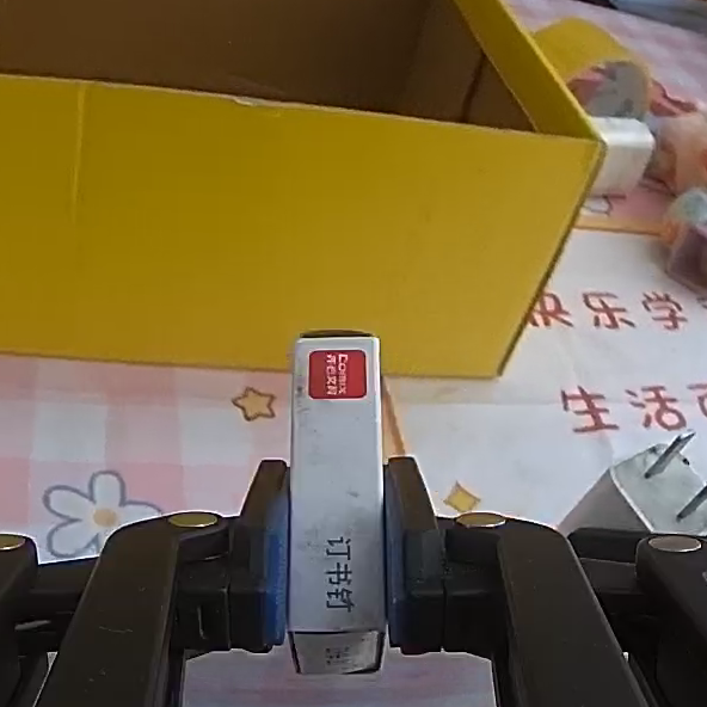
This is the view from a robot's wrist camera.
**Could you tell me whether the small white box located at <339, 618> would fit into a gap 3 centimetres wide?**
yes

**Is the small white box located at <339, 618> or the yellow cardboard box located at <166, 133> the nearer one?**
the small white box

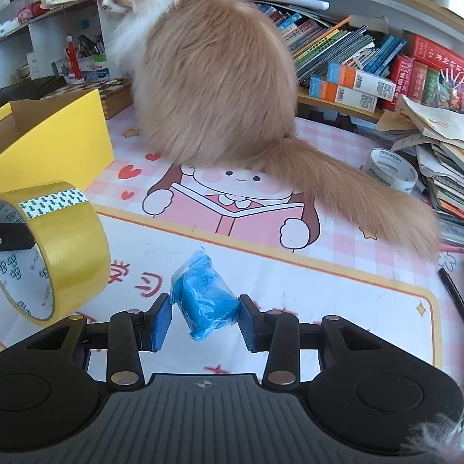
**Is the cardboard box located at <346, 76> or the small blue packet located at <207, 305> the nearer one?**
the small blue packet

